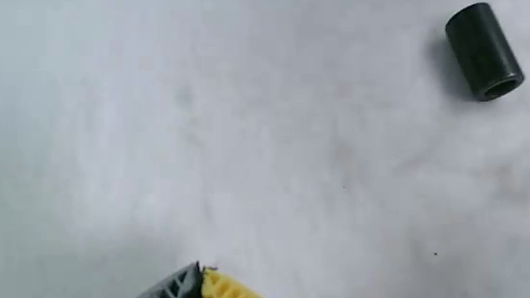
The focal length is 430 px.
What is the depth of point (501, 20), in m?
0.186
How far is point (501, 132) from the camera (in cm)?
17.3
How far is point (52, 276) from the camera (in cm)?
17.4
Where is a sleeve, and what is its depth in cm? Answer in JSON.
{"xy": [485, 51], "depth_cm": 16.7}
